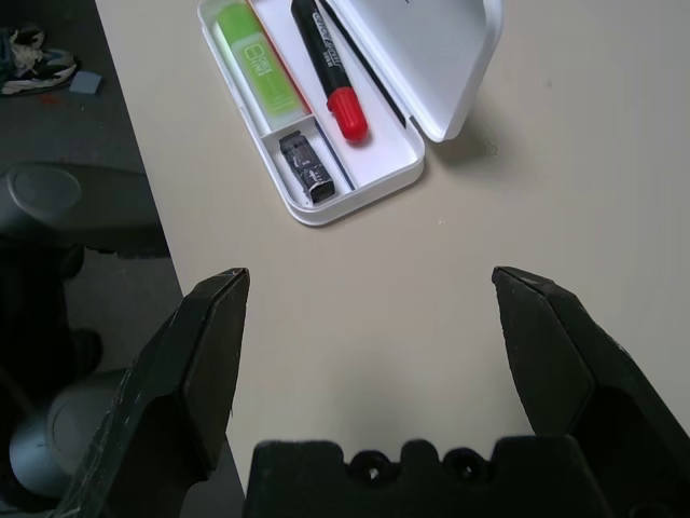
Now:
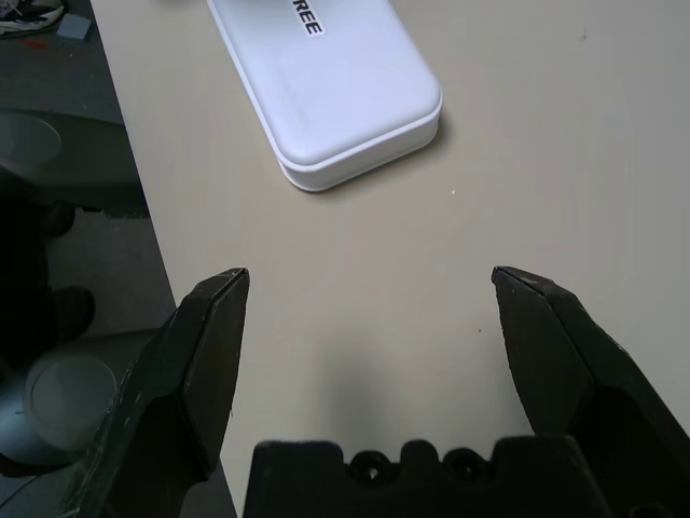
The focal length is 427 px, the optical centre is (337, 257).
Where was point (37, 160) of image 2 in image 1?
[59, 206]
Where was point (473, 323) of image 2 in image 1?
[465, 339]
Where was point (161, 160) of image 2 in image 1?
[179, 202]
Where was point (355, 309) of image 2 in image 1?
[357, 330]
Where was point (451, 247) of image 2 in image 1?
[442, 271]
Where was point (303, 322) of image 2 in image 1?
[310, 343]
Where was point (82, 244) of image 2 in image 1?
[90, 286]
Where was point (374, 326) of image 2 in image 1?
[375, 345]
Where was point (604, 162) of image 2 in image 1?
[575, 190]
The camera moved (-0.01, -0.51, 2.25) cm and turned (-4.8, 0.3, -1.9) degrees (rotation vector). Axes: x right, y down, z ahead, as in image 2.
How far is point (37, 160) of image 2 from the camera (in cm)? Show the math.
In image 1: (59, 206)
Lens distortion: small
Without the rotation = (59, 206) rotated by (4.8, -0.3, 1.9) degrees = (54, 160)
Parallax in x = 54 - 37 = 17 px
Pixels from centre = 54 - 337 = -283 px
Depth = (focal length × move right - pixels from centre × move ahead) / parallax = (427 × (-0.01) - (-283) × 2.25) / 17 = (-4.27 - (-636.75)) / 17 = 632.48 / 17 = 37.2 cm
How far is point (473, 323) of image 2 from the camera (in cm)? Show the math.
In image 1: (465, 339)
Lens distortion: small
Without the rotation = (465, 339) rotated by (4.8, -0.3, 1.9) degrees = (459, 306)
Parallax in y = 306 - 323 = -17 px
Pixels from centre = 306 - 257 = 49 px
Depth = (focal length × move down - pixels from centre × move ahead) / parallax = (427 × (-0.51) - 49 × 2.25) / (-17) = (-217.77 - 110.25) / (-17) = -328.02 / (-17) = 19.3 cm
